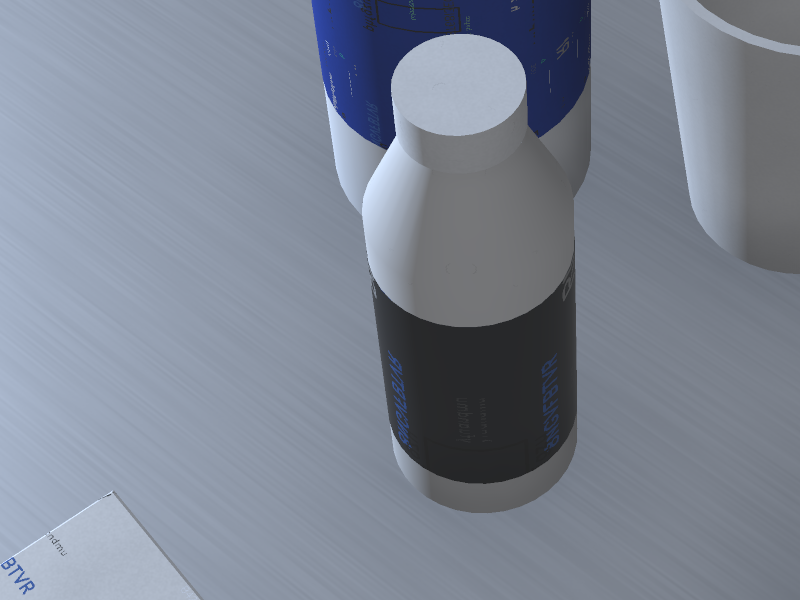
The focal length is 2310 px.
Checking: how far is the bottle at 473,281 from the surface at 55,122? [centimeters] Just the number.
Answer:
21.7
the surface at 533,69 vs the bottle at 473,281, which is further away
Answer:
surface at 533,69
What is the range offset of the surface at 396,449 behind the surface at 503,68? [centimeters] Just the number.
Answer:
10.3
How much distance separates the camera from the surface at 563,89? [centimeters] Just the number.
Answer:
62.8
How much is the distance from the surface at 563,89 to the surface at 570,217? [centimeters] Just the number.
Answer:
9.5
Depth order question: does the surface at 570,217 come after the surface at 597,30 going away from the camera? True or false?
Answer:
false
